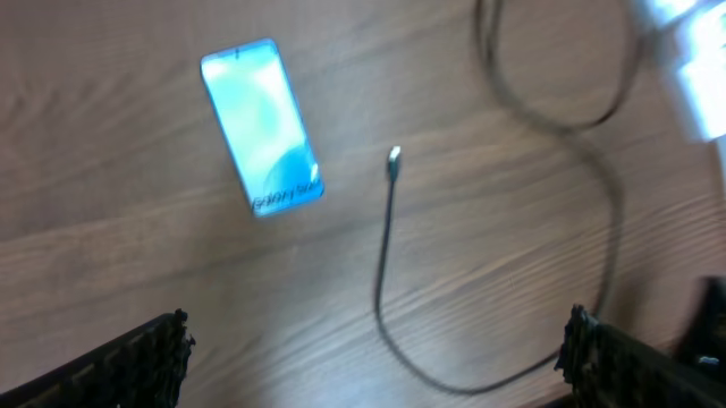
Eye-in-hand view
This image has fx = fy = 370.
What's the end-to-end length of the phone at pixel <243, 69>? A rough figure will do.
roughly 6 in

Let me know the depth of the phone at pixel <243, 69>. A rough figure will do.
roughly 14 in

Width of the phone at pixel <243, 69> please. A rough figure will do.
roughly 3 in

